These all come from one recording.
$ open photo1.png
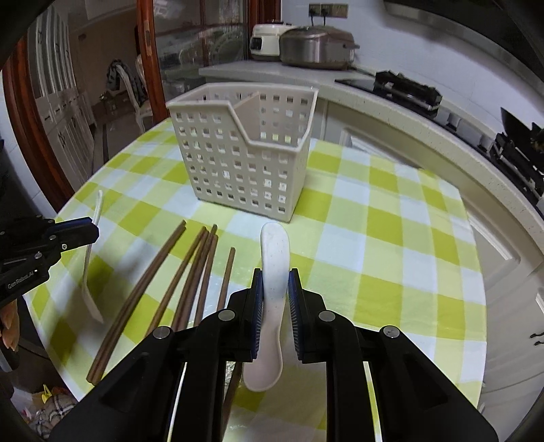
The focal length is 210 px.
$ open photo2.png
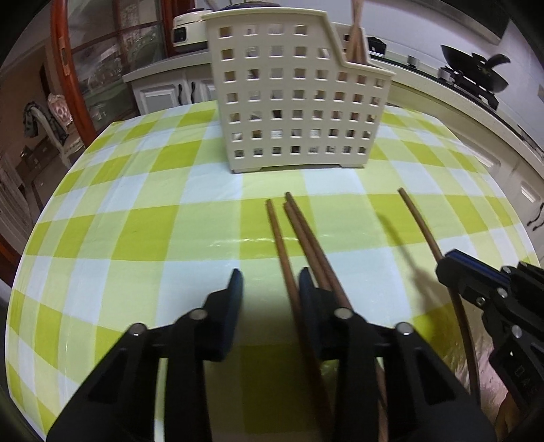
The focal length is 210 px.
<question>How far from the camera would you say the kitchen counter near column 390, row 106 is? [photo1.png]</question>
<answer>Around 0.364 m.</answer>
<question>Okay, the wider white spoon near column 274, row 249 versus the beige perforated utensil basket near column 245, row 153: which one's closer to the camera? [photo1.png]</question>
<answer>The wider white spoon, it seems.</answer>
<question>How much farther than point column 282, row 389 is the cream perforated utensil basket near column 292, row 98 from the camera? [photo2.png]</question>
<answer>It's 0.052 m farther away.</answer>
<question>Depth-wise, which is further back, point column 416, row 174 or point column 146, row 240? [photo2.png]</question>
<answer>Point column 416, row 174 is the farther one.</answer>
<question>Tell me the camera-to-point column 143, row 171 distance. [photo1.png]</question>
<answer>Roughly 0.347 m.</answer>
